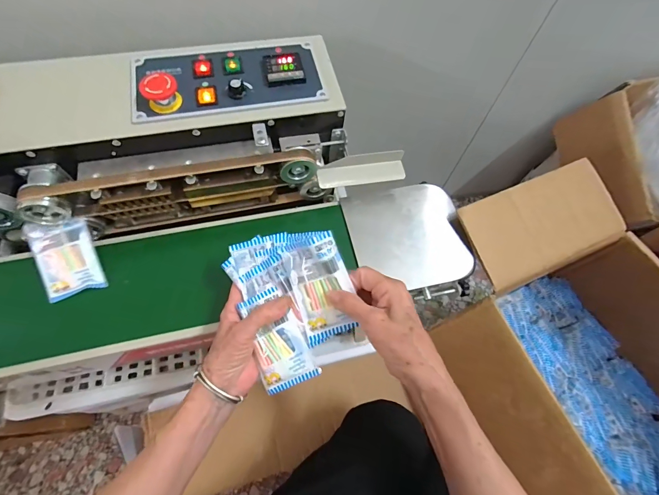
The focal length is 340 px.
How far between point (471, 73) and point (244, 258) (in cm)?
60.7

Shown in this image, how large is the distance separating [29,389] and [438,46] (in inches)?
36.89

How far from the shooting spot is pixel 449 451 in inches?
11.50

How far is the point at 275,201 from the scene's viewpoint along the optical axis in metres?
0.504

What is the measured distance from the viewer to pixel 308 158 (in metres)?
0.438

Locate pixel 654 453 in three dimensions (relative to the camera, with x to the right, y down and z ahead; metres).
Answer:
(0.527, 0.334, 0.555)

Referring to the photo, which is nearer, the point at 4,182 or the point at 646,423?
the point at 4,182

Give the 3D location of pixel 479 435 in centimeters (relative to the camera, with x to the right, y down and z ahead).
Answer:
(12.4, 15.6, 28.4)

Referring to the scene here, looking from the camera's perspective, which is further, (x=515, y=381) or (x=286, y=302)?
(x=515, y=381)

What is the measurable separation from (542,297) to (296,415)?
0.512 metres

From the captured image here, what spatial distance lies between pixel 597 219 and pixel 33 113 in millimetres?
739

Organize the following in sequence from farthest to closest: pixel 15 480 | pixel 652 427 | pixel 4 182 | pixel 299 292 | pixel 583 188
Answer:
pixel 15 480
pixel 652 427
pixel 583 188
pixel 4 182
pixel 299 292

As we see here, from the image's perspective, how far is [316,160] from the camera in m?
0.460

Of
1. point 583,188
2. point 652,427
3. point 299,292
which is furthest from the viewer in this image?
point 652,427

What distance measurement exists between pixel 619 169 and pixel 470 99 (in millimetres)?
310

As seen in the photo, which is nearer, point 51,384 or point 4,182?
point 4,182

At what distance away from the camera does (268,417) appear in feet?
1.755

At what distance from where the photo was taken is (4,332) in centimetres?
47.3

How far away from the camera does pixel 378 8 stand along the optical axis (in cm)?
69.9

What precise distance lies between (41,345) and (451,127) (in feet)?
2.752

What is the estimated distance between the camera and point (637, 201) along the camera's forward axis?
635 mm

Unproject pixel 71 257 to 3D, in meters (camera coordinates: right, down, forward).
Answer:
(-0.314, 0.012, 0.417)

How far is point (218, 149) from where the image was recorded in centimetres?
41.8
